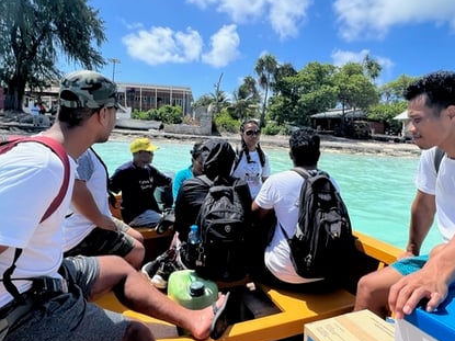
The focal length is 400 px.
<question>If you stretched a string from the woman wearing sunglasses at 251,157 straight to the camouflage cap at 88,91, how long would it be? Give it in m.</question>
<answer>2.20</answer>
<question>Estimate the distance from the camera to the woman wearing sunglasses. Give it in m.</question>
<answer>3.40</answer>
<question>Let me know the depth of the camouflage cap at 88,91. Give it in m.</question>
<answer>1.30</answer>
